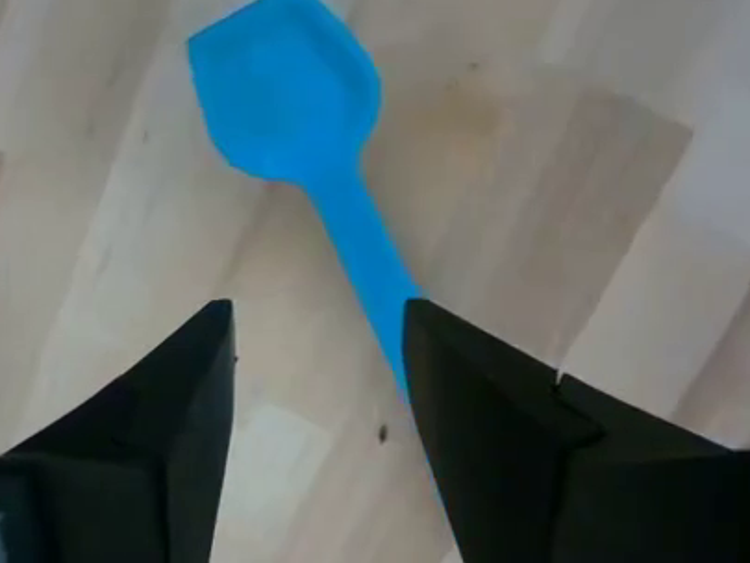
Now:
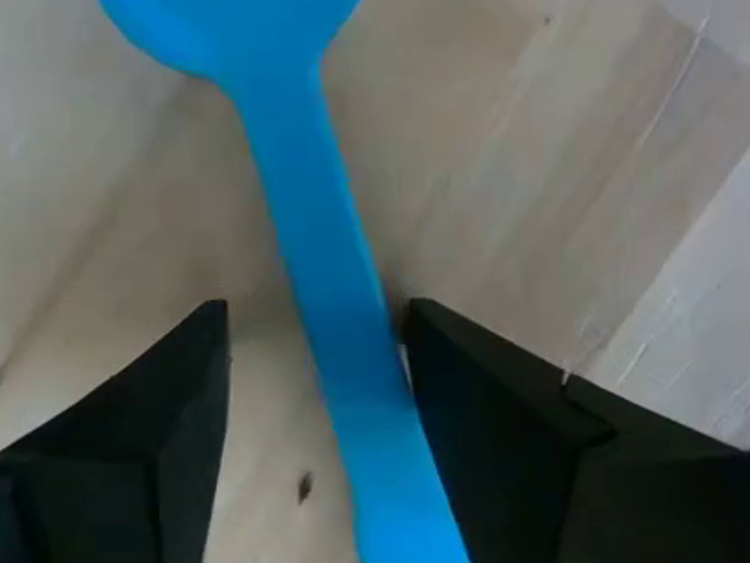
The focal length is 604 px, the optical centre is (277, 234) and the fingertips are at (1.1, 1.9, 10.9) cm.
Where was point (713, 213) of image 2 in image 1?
[653, 221]
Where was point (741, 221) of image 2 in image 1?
[677, 223]
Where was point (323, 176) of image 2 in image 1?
[370, 236]
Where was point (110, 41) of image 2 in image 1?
[219, 166]
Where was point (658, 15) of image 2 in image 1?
[592, 90]
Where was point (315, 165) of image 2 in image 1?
[365, 230]
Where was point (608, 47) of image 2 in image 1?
[558, 117]
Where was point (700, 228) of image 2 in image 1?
[645, 232]
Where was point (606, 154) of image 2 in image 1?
[566, 190]
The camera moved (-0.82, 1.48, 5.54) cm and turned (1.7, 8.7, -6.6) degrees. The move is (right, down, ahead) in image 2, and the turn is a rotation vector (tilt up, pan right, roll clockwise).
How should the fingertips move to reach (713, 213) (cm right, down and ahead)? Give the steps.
Same point in image 1: (653, 221)
Lens distortion: small
Corrected for the turn = (653, 221) rotated by (-1.7, -8.7, 6.6) degrees = (534, 274)
Parallax in x = 534 - 713 = -179 px
Pixels from centre = 534 - 277 = 257 px
Depth = (focal length * move right - pixels from centre * move ahead) / parallax = (604 * (-0.82) - 257 * 5.54) / (-179) = (-495.28 - 1423.78) / (-179) = -1919.06 / (-179) = 10.7 cm
Right of the camera = (x - centre x) * depth / focal length = (713 - 277) * 10.7 / 604 = 7.7 cm
Down from the camera = (y - centre y) * depth / focal length = (213 - 234) * 10.7 / 604 = -0.4 cm
From the fingertips = (right, down, depth) - fingertips = (7.7, -0.4, 10.7) - (1.1, 1.9, 10.9) = (6.6, -2.3, -0.2) cm
If I closed now, would that point be between the fingertips? no
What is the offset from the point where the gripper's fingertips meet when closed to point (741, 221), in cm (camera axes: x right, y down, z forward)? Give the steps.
Same point in image 1: (677, 223)
Lens distortion: small
Corrected for the turn = (677, 223) rotated by (-1.7, -8.7, 6.6) degrees = (555, 278)
Parallax in x = 555 - 741 = -186 px
Pixels from centre = 555 - 277 = 278 px
Depth = (focal length * move right - pixels from centre * move ahead) / parallax = (604 * (-0.82) - 278 * 5.54) / (-186) = (-495.28 - 1540.12) / (-186) = -2035.4 / (-186) = 10.9 cm
Right of the camera ~ 8.5 cm
Down from the camera ~ -0.2 cm
From the fingertips = (right, down, depth) - fingertips = (8.5, -0.2, 10.9) - (1.1, 1.9, 10.9) = (7.4, -2.1, 0.0) cm
If I closed now, would that point be between the fingertips? no
